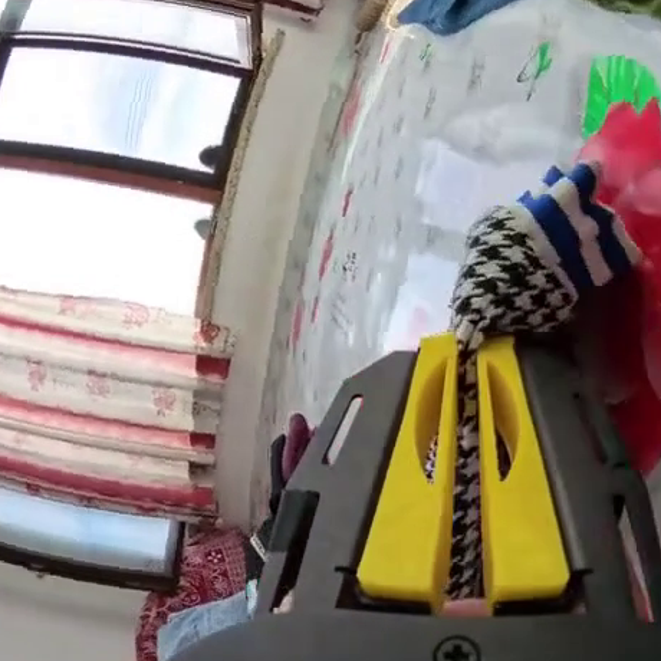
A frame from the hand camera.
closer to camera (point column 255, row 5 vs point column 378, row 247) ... point column 378, row 247
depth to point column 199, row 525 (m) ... 2.4
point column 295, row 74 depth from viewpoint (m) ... 1.8
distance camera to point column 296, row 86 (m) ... 1.8
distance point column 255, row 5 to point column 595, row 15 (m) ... 1.5
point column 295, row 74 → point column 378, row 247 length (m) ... 1.6
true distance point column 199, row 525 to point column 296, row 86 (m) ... 2.5
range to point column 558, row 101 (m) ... 0.3
